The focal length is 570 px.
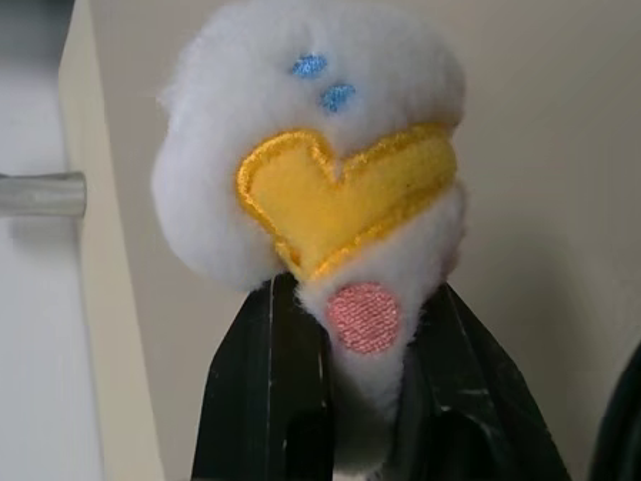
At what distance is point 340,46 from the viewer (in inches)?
2.89

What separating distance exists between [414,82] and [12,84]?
78.5 cm

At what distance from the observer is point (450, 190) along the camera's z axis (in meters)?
0.075

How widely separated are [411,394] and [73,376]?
0.591 metres

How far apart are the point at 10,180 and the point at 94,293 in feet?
0.484

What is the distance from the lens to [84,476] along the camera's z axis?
1.768 ft

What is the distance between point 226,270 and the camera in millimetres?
79

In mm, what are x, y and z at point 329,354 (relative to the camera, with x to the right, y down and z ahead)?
(1, 14, 68)

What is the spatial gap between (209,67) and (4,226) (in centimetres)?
63.9

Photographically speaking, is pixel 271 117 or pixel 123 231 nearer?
pixel 271 117

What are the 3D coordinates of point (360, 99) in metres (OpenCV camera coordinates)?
(0.005, -0.018, 0.072)

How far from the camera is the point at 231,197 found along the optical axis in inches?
2.89

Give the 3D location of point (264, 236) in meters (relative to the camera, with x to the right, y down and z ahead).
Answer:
(-0.008, 0.000, 0.075)

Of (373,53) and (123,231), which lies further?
(123,231)

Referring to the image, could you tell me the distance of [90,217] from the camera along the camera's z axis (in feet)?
1.967

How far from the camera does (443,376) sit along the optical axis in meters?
0.065

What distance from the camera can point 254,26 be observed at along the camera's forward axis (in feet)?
0.245

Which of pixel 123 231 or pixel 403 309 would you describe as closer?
pixel 403 309

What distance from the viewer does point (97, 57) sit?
544 mm

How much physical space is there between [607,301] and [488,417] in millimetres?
72
